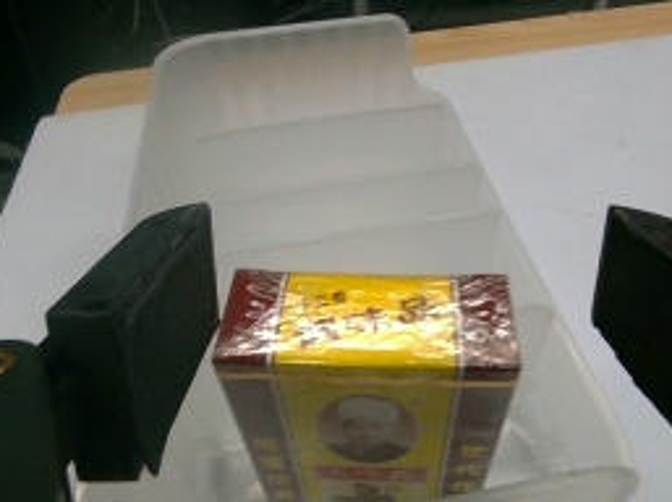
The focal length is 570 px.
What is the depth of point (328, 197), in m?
0.246
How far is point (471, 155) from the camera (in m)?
0.270
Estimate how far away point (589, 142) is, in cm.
35.5
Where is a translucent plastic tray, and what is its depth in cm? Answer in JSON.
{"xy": [302, 137], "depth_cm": 27.8}
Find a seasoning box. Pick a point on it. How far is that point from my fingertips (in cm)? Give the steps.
Where the fingertips would meet: pixel (401, 247), depth: about 11.4 cm
Seasoning box: pixel (367, 359), depth: about 10.8 cm
Forward = object depth - fingertip depth = 10.8 - 11.4 = -0.6 cm
Right of the fingertips: about -0.7 cm
Down from the fingertips: about 2.1 cm
Total distance = sqrt(forward^2 + right^2 + down^2) = sqrt((-0.6)^2 + (-0.7)^2 + 2.1^2) = 2.3 cm
